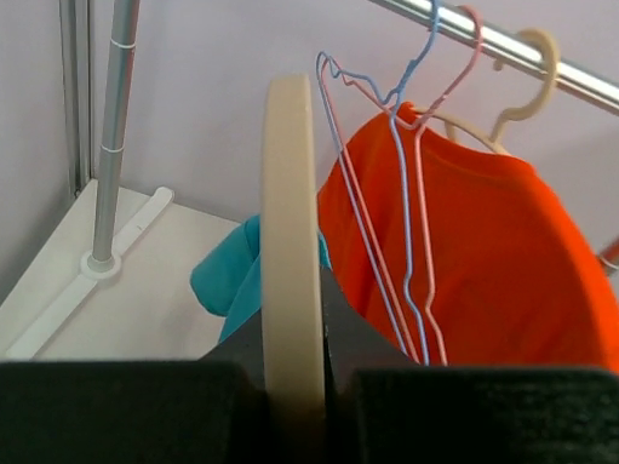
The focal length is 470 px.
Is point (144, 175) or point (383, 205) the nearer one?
point (383, 205)

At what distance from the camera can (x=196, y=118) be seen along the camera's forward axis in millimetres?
705

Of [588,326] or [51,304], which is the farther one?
[51,304]

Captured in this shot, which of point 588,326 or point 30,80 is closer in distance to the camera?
point 588,326

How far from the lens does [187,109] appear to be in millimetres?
696

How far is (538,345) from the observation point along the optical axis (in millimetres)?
353

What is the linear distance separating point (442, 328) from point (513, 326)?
7.6 cm

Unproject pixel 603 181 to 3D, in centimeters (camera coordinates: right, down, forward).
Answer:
(45.4, -7.9, 71.9)

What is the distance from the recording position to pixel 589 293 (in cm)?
31.6

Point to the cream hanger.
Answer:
[291, 228]

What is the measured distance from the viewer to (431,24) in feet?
1.08

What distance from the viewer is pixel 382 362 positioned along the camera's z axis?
0.08 metres

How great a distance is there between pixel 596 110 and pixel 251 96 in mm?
479

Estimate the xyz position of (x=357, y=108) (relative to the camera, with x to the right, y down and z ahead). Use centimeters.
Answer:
(6.9, -17.6, 66.8)

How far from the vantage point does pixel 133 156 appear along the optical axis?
2.523 ft

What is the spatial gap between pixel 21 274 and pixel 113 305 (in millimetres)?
142

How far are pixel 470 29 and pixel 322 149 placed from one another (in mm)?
409

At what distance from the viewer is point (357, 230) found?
0.51 m
